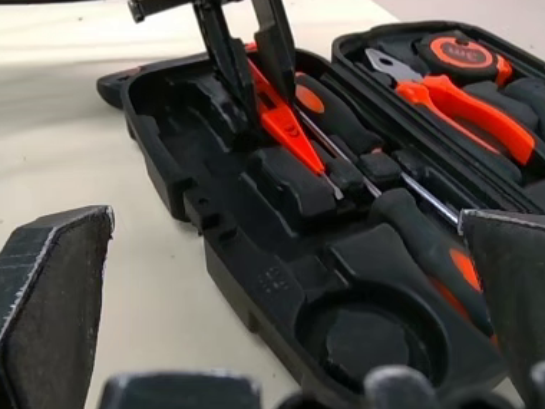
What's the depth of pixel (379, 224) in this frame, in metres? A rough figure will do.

0.27 m

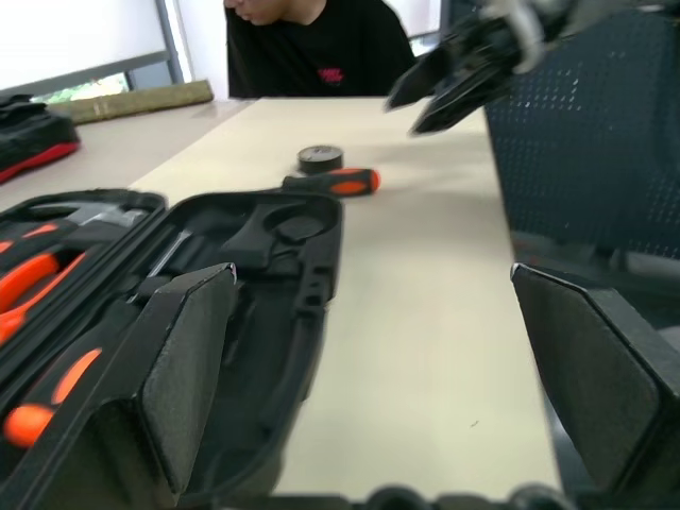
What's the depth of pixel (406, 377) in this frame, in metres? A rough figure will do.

0.20 m

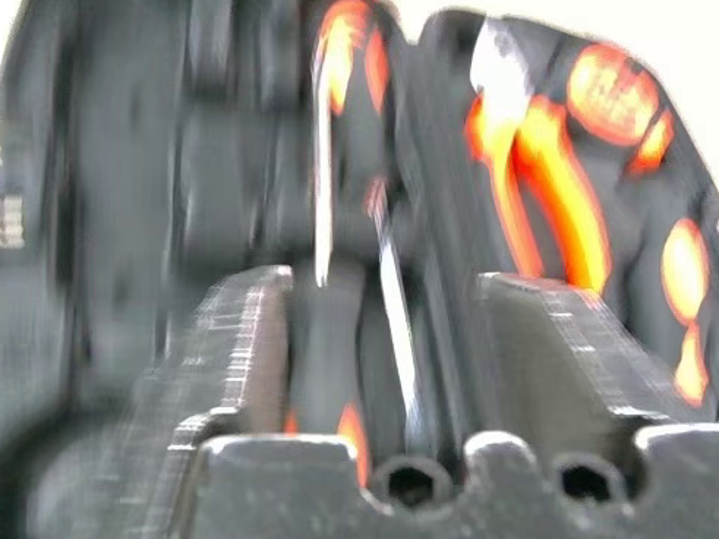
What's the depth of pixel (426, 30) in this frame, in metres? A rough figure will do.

0.25 m

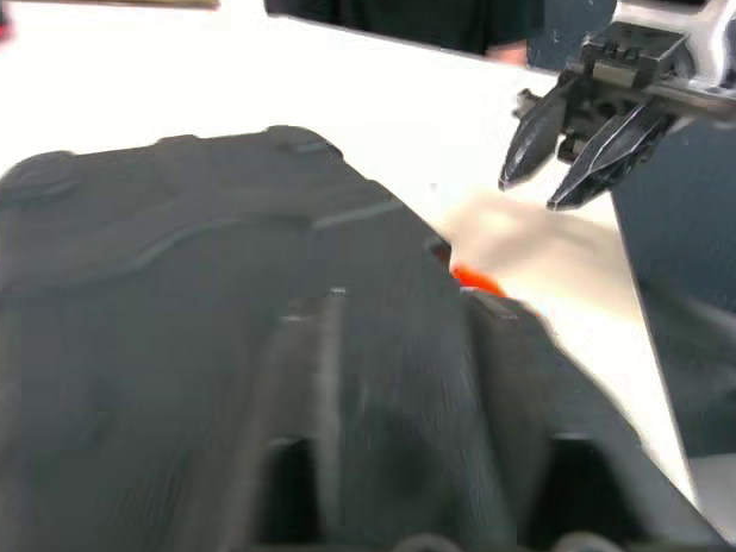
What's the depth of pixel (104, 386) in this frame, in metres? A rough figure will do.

0.09 m

